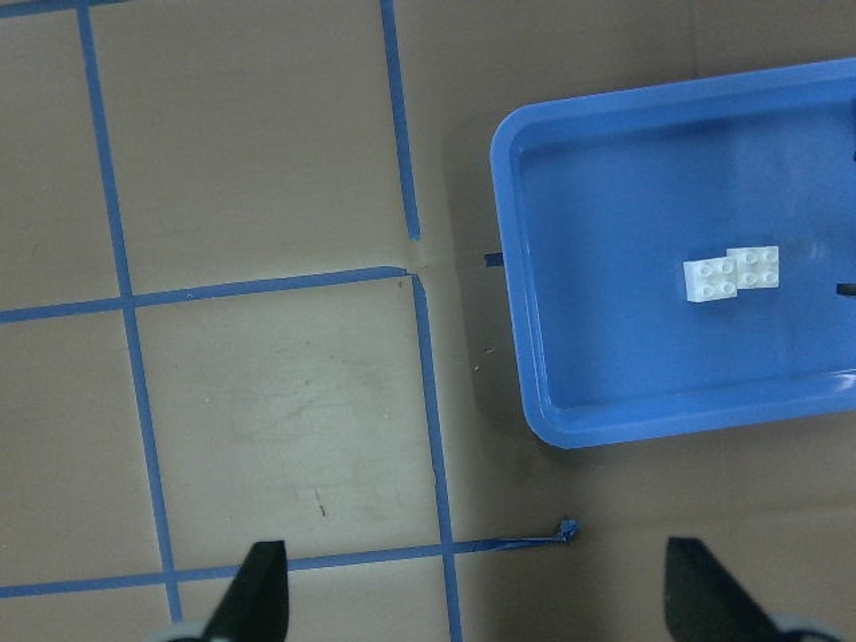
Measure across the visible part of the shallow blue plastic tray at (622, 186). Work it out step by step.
Real size ≈ 26.3 cm
Opposite edges: (669, 85), (715, 427)
Size in the image = sqrt((715 - 669)^2 + (427 - 85)^2) = 345 px
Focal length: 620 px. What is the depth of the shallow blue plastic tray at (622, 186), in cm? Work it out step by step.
Depth = focal length * real size / size in the image = 620 * 26.3 / 345 = 47.3 cm
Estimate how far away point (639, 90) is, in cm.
45.7
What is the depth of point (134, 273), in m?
0.51
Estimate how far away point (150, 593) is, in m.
0.54
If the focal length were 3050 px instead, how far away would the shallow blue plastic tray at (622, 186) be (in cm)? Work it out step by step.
Depth = focal length * real size / size in the image = 3050 * 26.3 / 345 = 232.5 cm
